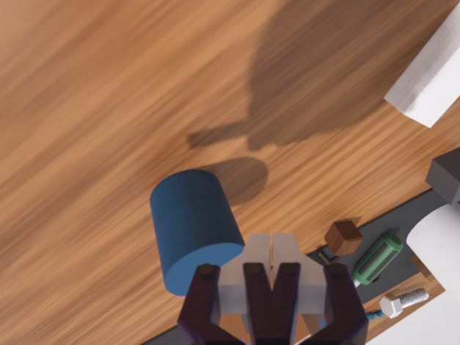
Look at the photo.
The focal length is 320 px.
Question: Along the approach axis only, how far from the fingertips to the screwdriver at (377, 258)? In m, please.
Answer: approximately 0.130 m

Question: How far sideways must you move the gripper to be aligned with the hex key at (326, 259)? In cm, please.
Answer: 4.9 cm to the right

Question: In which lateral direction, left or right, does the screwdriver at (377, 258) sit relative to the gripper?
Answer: right

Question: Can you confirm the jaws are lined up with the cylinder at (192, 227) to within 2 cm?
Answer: no

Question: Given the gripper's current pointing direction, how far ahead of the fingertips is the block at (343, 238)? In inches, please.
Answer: approximately 3.8 in

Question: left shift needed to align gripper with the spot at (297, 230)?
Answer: no

